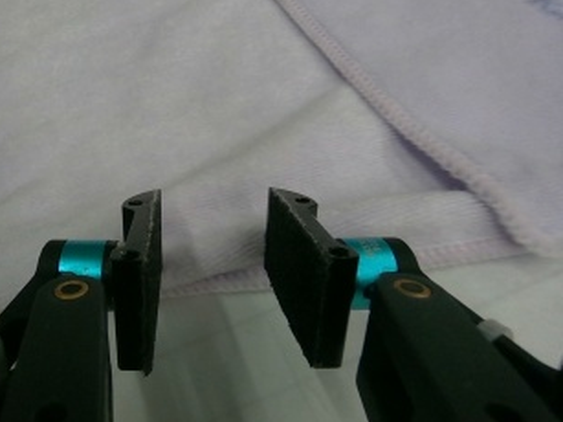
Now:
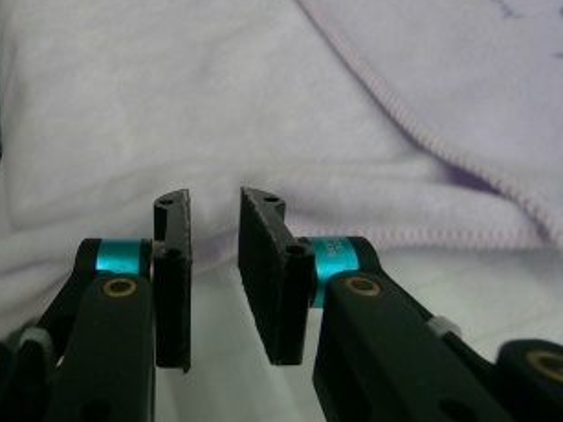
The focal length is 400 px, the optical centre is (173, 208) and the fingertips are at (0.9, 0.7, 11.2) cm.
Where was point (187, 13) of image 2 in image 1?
out of view
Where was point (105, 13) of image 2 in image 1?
out of view
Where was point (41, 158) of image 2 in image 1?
out of view
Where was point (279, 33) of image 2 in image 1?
[230, 3]
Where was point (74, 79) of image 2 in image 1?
[12, 69]
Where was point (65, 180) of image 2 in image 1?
[0, 176]
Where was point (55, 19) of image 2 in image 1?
out of view
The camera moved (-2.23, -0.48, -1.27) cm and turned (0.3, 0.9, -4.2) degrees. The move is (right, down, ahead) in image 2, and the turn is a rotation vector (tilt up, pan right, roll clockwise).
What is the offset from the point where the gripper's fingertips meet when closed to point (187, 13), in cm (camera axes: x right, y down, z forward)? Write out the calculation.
Match in image 1: out of view, so can't triangulate
Depth ~ 20.6 cm
Right of the camera = (x - centre x) * depth / focal length = (187 - 173) * 20.6 / 400 = 0.7 cm
Down from the camera = (y - centre y) * depth / focal length = (13 - 208) * 20.6 / 400 = -10.0 cm
Offset = (right, down, depth) - fingertips = (0.7, -10.0, 20.6) - (0.9, 0.7, 11.2) = (-0.2, -10.7, 9.4) cm
Between the fingers? no
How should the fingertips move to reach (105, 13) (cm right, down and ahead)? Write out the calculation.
Match in image 1: out of view, so can't triangulate
Depth ~ 21.1 cm
Right of the camera = (x - centre x) * depth / focal length = (105 - 173) * 21.1 / 400 = -3.6 cm
Down from the camera = (y - centre y) * depth / focal length = (13 - 208) * 21.1 / 400 = -10.3 cm
Offset = (right, down, depth) - fingertips = (-3.6, -10.3, 21.1) - (0.9, 0.7, 11.2) = (-4.5, -11.0, 9.9) cm
Between the fingers? no
